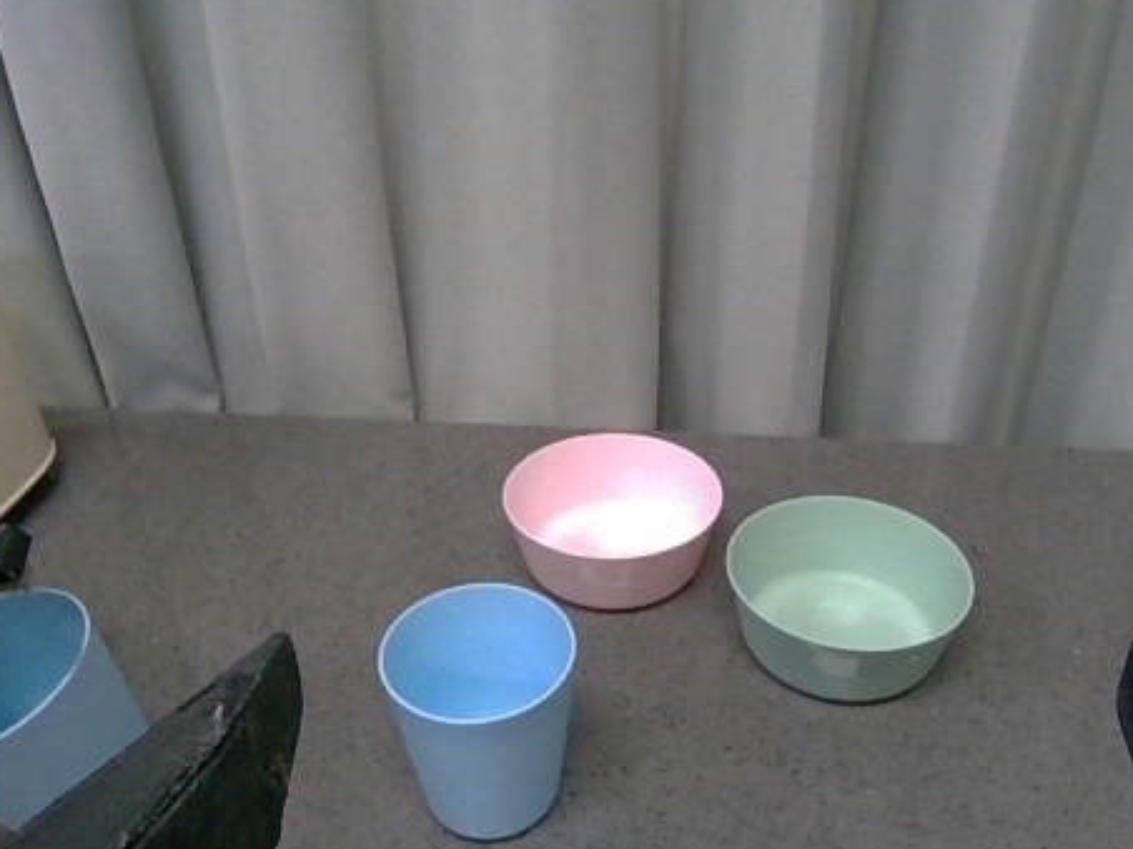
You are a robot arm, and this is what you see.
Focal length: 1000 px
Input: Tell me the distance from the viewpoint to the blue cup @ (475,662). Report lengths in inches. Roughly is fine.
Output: 17 in
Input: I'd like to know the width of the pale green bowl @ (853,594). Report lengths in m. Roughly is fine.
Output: 0.12 m
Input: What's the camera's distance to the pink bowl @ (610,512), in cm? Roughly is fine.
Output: 61 cm
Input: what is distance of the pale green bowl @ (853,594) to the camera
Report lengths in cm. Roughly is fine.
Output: 54 cm
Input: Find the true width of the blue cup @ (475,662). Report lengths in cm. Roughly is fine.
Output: 6 cm
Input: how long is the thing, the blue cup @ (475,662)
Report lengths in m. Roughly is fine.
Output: 0.10 m
